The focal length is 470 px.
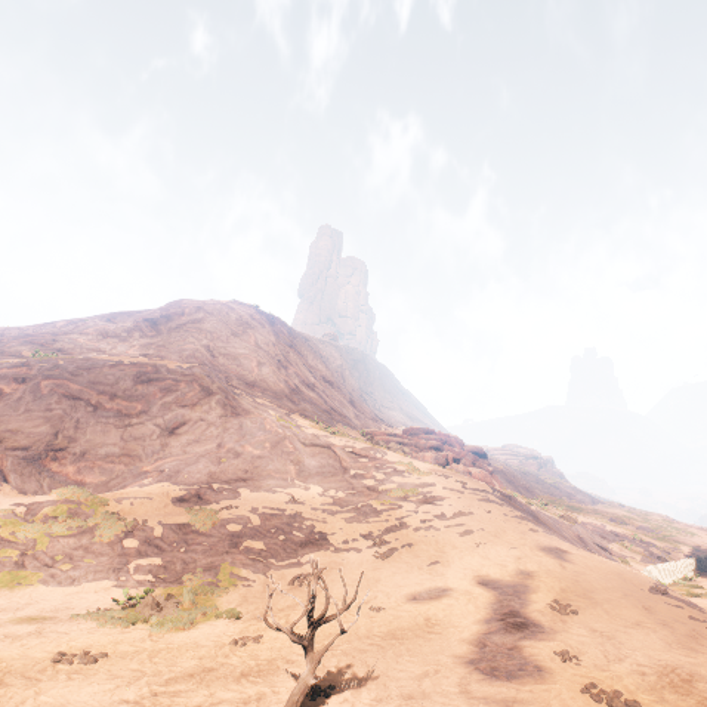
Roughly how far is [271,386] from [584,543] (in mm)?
24809

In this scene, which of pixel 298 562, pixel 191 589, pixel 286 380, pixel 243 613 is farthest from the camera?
pixel 286 380

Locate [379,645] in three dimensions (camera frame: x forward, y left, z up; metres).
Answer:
(9.19, -0.55, -5.85)

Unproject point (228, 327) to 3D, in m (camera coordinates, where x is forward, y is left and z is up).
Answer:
(44.26, 11.06, 2.11)

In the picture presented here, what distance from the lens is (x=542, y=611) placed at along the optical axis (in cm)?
1067

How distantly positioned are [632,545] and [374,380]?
167 ft

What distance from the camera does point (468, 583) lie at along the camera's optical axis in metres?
12.5

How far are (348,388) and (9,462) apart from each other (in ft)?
151

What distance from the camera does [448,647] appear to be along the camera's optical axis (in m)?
9.01

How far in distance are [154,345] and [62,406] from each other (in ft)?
50.6

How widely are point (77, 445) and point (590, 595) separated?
21.8 meters

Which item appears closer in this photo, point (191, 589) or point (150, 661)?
point (150, 661)

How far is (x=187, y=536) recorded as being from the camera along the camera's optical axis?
1564cm

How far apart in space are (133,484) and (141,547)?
665 cm

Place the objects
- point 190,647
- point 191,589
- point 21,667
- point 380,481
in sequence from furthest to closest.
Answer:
1. point 380,481
2. point 191,589
3. point 190,647
4. point 21,667

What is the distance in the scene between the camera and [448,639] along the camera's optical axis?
9.35 metres

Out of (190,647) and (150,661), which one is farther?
(190,647)

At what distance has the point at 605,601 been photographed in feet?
37.0

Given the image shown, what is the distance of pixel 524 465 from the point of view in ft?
227

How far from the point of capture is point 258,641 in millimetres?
9454

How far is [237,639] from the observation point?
9.60 metres

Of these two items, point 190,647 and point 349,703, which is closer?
point 349,703

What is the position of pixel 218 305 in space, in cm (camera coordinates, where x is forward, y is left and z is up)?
(4811, 1299, 446)
